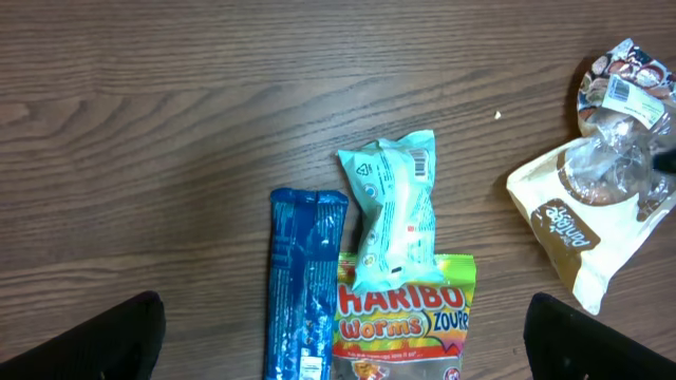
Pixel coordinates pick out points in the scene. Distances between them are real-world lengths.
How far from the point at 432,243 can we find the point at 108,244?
0.859 feet

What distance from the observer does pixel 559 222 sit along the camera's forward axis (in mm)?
293

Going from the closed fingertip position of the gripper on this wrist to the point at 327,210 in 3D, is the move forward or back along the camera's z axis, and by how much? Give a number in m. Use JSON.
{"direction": "forward", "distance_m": 0.178}

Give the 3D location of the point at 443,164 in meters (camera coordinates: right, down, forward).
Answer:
(0.093, -0.024, 0.308)

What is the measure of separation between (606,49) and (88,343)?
433mm

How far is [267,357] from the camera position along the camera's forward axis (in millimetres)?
278

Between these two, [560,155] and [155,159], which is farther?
[560,155]

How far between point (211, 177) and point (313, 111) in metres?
0.099

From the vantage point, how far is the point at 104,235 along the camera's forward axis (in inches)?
10.58

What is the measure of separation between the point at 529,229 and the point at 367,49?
227 millimetres

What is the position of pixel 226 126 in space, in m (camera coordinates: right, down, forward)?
(-0.091, -0.052, 0.277)

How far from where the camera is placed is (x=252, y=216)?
286mm

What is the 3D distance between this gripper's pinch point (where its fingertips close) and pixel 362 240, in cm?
18.1

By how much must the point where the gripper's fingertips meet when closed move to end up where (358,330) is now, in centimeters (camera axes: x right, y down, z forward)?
(1.6, 7.7, 17.6)

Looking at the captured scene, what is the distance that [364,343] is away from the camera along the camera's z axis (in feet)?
0.881

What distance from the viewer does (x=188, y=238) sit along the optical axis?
279mm

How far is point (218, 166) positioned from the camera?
278mm

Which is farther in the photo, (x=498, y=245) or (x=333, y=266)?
(x=498, y=245)

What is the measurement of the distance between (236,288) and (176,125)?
0.466 ft

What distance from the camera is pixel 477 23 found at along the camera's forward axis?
11.93 inches

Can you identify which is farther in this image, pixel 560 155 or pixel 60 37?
pixel 560 155

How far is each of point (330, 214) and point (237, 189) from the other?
0.261 ft

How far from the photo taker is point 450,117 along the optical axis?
0.306m

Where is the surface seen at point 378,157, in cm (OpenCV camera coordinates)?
(3.0, -2.5, 26.4)

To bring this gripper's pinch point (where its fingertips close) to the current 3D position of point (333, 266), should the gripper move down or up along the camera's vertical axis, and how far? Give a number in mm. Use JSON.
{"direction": "down", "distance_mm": 27}
